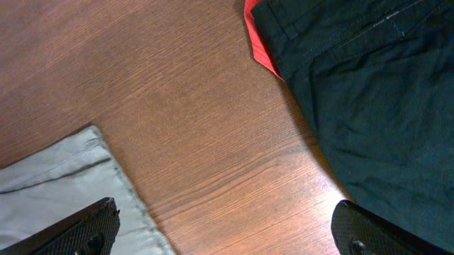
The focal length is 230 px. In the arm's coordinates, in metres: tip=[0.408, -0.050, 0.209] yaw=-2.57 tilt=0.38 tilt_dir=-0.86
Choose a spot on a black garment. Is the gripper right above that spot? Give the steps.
Black garment: at (363, 50)
Where the gripper would land: (234, 143)
Offset right in the picture ≈ 0.145 m
Offset up in the picture ≈ 0.111 m
Picture right, in the arm's axes = (cos(yaw), sin(yaw)) = (cos(-2.57), sin(-2.57)) = (-0.841, -0.541)
Picture up, in the arm's axes = (-sin(yaw), cos(yaw)) = (0.541, -0.841)
Move = offset right * picture right + offset up * picture up = 0.145 * (-0.841, -0.541) + 0.111 * (0.541, -0.841) = (-0.062, -0.172) m
Goal = tip + move = (0.408, -0.050) + (-0.062, -0.172) = (0.346, -0.222) m
Length of the move = sqrt((-0.062)^2 + (-0.172)^2) = 0.183 m
Lined up (within 0.02 m)? 0.183 >= 0.02, so no
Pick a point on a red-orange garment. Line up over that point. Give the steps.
Red-orange garment: at (262, 55)
Where the gripper would land: (234, 143)
Offset right in the picture ≈ 0.035 m
Offset up in the picture ≈ 0.114 m
Picture right, in the arm's axes = (cos(yaw), sin(yaw)) = (cos(-2.57), sin(-2.57)) = (-0.841, -0.541)
Picture up, in the arm's axes = (-sin(yaw), cos(yaw)) = (0.541, -0.841)
Move = offset right * picture right + offset up * picture up = 0.035 * (-0.841, -0.541) + 0.114 * (0.541, -0.841) = (0.032, -0.115) m
Goal = tip + move = (0.408, -0.050) + (0.032, -0.115) = (0.440, -0.165) m
Length of the move = sqrt(0.032^2 + (-0.115)^2) = 0.119 m
Lined up to begin with (within 0.02 m)? 0.119 >= 0.02, so no
